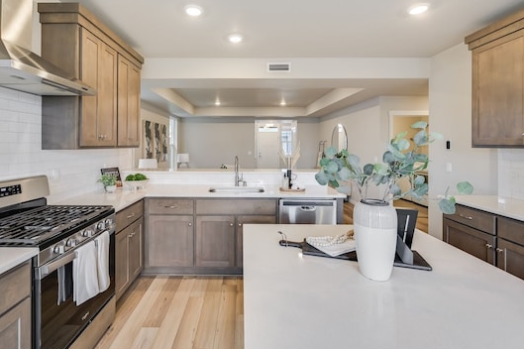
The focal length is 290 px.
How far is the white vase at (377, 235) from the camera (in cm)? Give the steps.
Edges: (375, 199), (378, 281)
Actual size: about 31.0 cm
Apparent size = sqrt((378 - 375)^2 + (281 - 199)^2) = 82 px
Distance = focal length * actual size / apparent size = 290 * 31.0 / 82 = 109.6 cm
